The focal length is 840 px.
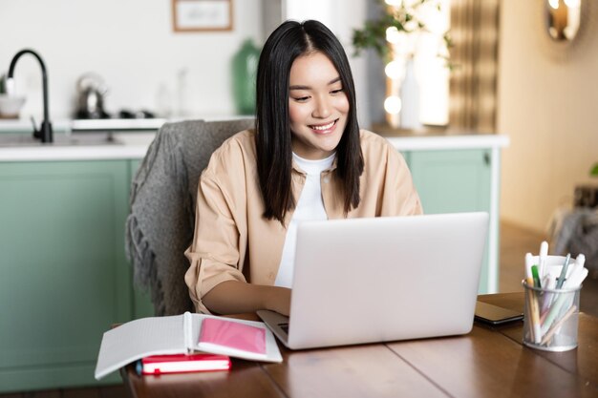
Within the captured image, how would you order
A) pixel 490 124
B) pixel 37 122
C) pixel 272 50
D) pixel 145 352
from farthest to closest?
pixel 490 124
pixel 37 122
pixel 272 50
pixel 145 352

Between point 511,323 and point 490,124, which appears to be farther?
point 490,124

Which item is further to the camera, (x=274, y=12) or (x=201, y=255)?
(x=274, y=12)

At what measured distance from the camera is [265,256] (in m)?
1.88

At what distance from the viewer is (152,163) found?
224cm

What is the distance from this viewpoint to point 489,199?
3.41m

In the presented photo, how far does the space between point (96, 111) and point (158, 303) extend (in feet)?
10.6

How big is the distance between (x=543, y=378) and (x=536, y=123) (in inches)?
215

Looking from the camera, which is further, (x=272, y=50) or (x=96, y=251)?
(x=96, y=251)

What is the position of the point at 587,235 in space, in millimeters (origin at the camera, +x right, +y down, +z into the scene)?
(1603, 201, 4688)

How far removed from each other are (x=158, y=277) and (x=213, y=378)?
3.63 ft

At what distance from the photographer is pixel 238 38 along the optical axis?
227 inches

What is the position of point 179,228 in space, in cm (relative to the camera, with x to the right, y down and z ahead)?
(-32, 8, 228)

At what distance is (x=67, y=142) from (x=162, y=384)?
235 centimetres

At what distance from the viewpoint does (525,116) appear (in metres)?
6.56

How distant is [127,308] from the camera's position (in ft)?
9.94

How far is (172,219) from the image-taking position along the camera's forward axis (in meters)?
2.27

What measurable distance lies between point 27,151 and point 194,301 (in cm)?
137

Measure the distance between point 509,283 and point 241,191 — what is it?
305 centimetres

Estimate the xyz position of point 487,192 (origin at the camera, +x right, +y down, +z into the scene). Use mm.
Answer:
(760, -27, 3404)

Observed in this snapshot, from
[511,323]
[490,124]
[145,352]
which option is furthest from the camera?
[490,124]

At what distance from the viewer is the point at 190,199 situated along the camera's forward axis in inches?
89.4

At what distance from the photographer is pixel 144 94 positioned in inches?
222
